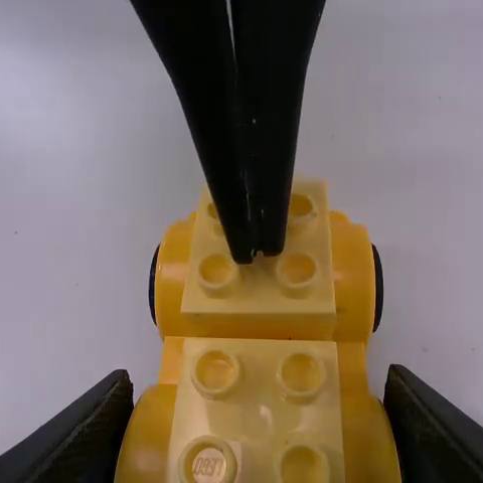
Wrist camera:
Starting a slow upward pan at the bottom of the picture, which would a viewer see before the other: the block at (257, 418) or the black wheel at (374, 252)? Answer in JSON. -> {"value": "the block"}
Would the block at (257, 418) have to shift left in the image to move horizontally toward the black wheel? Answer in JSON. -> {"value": "no"}
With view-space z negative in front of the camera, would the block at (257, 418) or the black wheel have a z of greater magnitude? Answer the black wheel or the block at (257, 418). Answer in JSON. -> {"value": "the black wheel"}
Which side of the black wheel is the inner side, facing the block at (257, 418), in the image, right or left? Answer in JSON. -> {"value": "left"}
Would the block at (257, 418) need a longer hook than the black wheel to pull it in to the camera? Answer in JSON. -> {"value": "no"}
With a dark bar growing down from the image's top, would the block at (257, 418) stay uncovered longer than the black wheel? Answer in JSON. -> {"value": "yes"}
